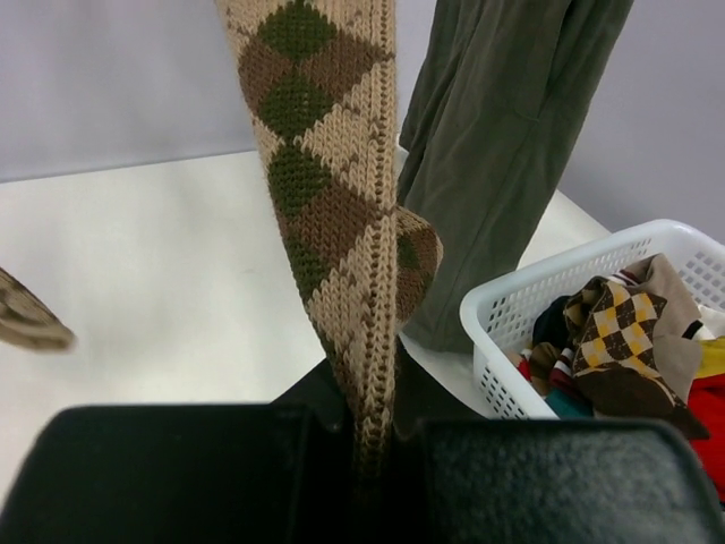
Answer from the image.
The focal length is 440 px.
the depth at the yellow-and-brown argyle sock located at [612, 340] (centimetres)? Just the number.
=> 38.2
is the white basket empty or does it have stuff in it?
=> It has a jumble of fabric items in it.
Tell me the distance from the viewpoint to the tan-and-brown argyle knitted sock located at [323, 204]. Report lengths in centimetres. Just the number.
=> 8.0
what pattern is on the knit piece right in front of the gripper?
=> It has a diamond argyle pattern in green and brown on tan.
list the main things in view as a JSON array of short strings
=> ["black gripper jaws", "knitted fabric piece", "white plastic basket", "pile of fabric items", "dark green trousers", "white surface", "wall"]
